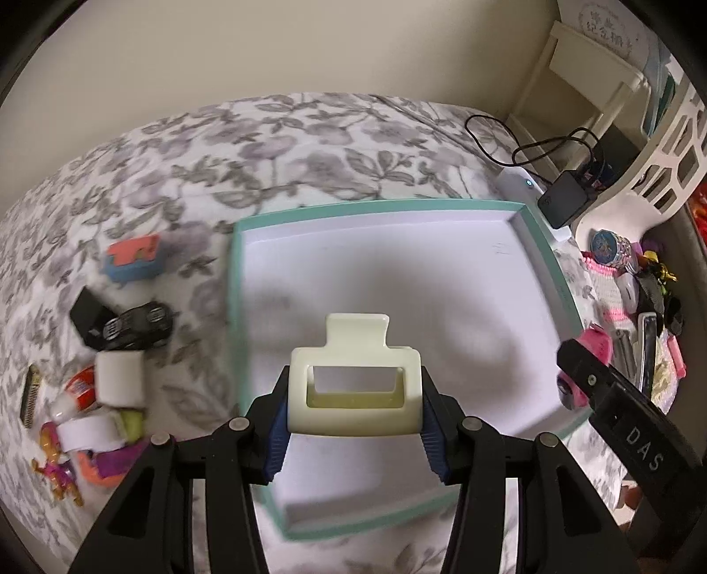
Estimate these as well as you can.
Q: Estimate how far from the lens the spot at [202, 433] is. Report lengths in centimeters. Answer in a sentence.
A: It's 16.1 centimeters away.
Q: How much farther from the camera is the spot at [392, 138] than the spot at [150, 300], in centimeters? Tell me briefly.
A: Approximately 10.7 centimeters.
Q: I want to know how far the spot at [265, 205] is from the camera. Report lengths in centimeters. Answer in a sentence.
A: That's 23.3 centimeters.
Q: What's the depth to the spot at [347, 142], in centimeters? Answer in a sentence.
A: The camera is 28.4 centimeters from the spot at [347, 142].
Q: Guess how far the spot at [161, 251] is from the lens. Report lengths in centimeters. Tell me briefly.
A: About 20.0 centimeters from the camera.
Q: Find the distance between the spot at [180, 346] and the camera. Report lengths in centimeters. Answer in a sentence.
A: That's 18.2 centimeters.
Q: what's the real distance the spot at [265, 205] to the spot at [392, 138]
Report lengths in centimeters. Tell me briefly.
A: approx 19.0 centimeters
